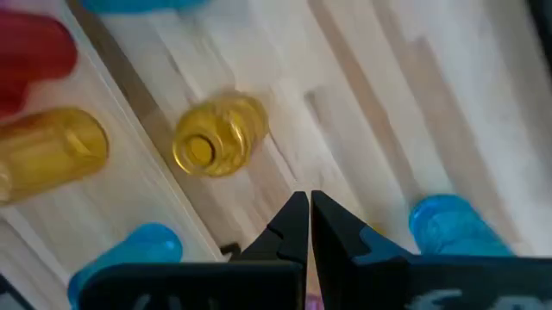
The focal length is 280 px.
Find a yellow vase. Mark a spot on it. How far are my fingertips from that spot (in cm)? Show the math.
Where the fingertips would meet: at (308, 203), depth ~ 10.9 cm
Yellow vase: at (54, 141), depth ~ 21.8 cm
Forward = object depth - fingertip depth = 21.8 - 10.9 = 10.9 cm
Right of the fingertips ~ -18.9 cm
Down from the fingertips ~ -2.9 cm
Straight-line distance = sqrt(forward**2 + right**2 + down**2) = sqrt(10.9**2 + (-18.9)**2 + (-2.9)**2) = 22.0 cm
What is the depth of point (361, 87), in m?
0.254
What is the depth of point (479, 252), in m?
0.201
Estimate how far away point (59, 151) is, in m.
0.218
